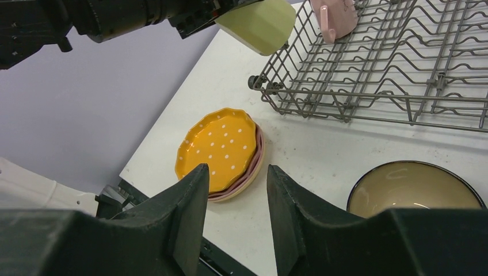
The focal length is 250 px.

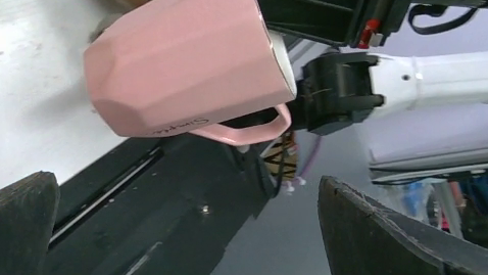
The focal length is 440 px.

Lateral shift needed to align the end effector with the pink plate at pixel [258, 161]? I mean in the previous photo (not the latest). 3.3 cm to the right
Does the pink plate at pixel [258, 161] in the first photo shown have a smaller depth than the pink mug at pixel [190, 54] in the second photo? no
